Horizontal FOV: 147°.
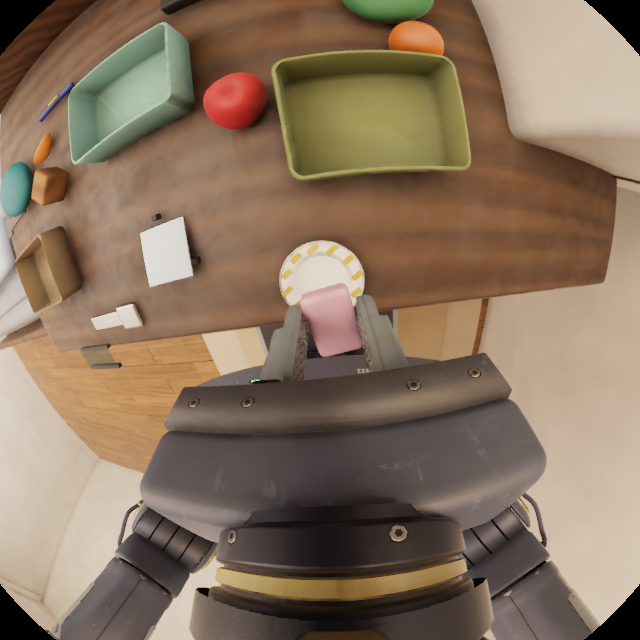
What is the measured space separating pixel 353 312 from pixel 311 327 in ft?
0.089

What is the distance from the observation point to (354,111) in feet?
0.491

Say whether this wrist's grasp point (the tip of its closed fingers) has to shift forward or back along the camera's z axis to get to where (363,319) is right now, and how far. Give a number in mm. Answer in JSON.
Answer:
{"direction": "back", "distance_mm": 33}

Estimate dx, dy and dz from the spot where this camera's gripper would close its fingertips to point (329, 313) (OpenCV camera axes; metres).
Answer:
(-0.002, 0.001, -0.016)

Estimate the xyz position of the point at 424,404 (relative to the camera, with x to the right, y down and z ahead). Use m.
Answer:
(0.028, 0.023, 0.061)

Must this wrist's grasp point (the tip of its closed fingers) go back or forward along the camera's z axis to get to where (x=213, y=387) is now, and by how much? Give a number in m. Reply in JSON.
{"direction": "back", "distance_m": 0.083}

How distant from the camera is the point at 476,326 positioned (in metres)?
1.103

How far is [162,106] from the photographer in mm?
112

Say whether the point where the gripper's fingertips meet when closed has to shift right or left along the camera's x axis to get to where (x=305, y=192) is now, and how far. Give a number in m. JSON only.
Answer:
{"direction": "left", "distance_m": 0.020}

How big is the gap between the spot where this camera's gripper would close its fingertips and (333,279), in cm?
6.8

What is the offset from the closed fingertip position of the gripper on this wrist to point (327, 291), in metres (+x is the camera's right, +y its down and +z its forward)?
(-0.003, -0.012, -0.019)

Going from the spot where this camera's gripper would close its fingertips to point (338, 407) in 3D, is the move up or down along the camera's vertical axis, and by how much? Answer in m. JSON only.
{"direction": "down", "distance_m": 0.029}

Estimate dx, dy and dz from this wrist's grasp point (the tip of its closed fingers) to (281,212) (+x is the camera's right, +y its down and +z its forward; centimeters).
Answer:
(-4.0, -8.7, 3.4)

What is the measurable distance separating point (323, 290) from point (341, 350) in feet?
0.136

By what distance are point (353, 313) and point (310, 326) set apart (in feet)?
0.090

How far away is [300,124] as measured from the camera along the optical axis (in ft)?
0.514

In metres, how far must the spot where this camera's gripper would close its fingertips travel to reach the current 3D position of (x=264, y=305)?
0.102

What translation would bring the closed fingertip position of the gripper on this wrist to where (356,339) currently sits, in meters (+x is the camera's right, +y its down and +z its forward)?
(0.016, 0.017, -0.006)

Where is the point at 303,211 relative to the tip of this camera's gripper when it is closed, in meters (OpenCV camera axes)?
(-0.021, -0.087, 0.034)

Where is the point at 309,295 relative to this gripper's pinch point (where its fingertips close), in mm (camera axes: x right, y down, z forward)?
(-14, -10, -16)
